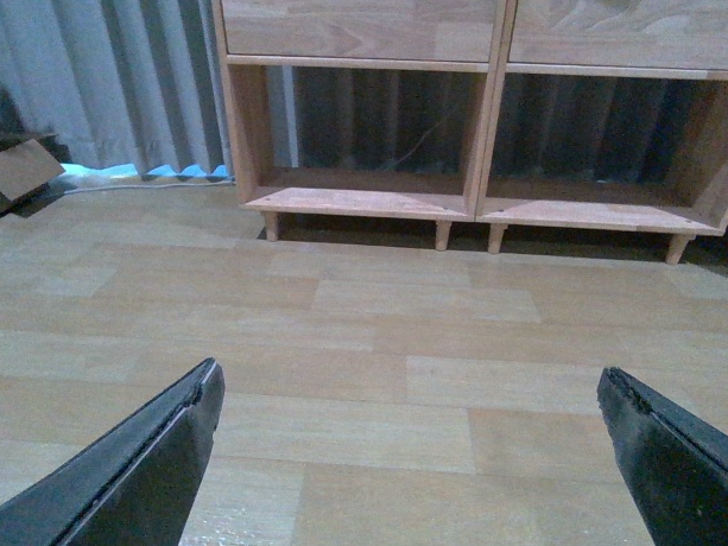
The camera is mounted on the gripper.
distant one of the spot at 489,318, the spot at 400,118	The spot at 400,118
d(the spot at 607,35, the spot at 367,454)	91.2 cm
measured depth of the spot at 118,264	115.4 cm
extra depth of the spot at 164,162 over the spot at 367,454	94.5 cm
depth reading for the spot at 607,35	93.3 cm
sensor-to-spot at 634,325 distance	99.4 cm
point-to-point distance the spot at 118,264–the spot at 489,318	88.8 cm
